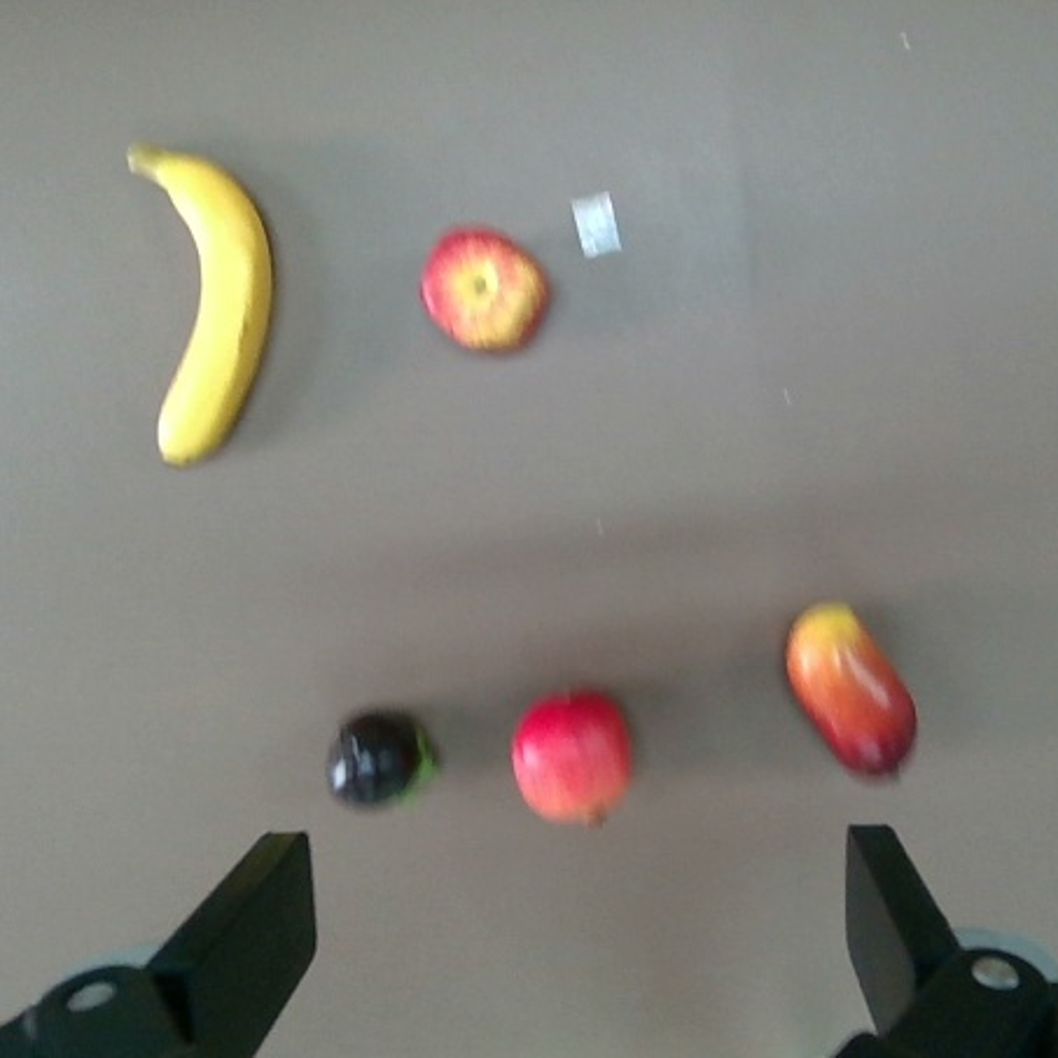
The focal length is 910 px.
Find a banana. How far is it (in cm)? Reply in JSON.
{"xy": [218, 370], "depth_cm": 54.5}
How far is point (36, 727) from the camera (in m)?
0.618
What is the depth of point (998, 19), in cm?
53.8
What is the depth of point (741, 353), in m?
0.574
